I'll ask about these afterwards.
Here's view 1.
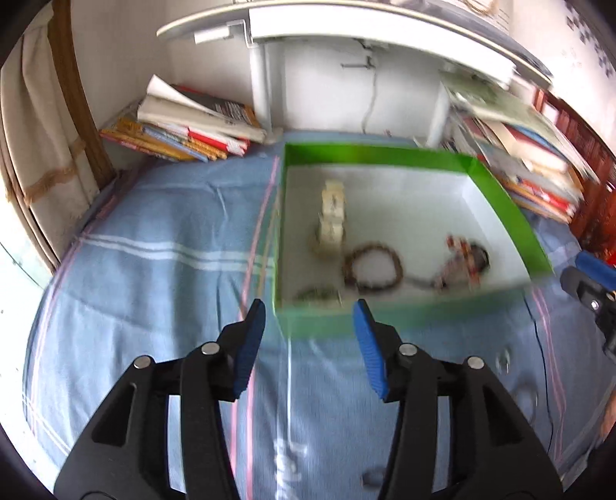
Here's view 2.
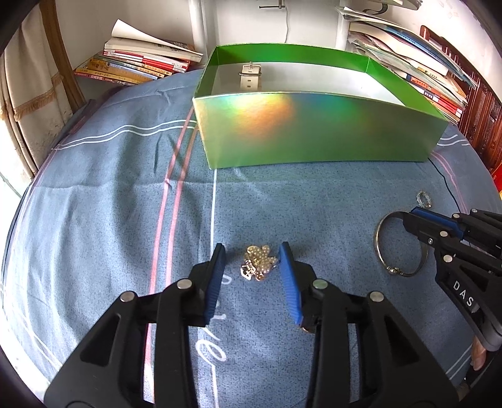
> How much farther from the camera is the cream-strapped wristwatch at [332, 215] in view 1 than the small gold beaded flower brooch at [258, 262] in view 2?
8.7 cm
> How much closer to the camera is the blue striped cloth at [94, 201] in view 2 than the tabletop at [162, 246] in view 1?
9.5 cm
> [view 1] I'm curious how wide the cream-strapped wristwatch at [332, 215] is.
roughly 2.3 cm
